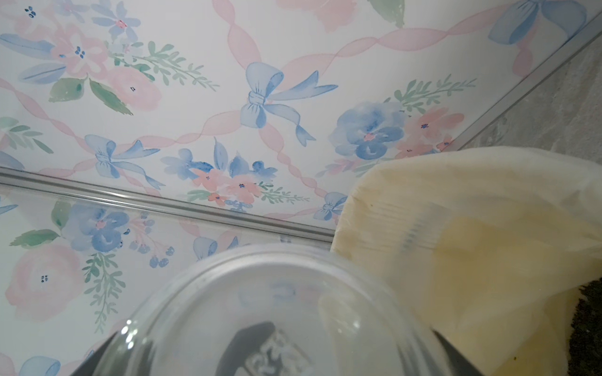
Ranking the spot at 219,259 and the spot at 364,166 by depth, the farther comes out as the spot at 364,166.
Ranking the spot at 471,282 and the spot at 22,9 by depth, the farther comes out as the spot at 22,9.
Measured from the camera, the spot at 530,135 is 48.2 centimetres away.
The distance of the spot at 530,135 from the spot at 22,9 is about 77.0 centimetres.
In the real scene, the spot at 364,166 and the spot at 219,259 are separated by 63.5 centimetres, point to point.
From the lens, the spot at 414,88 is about 53.4 centimetres away.
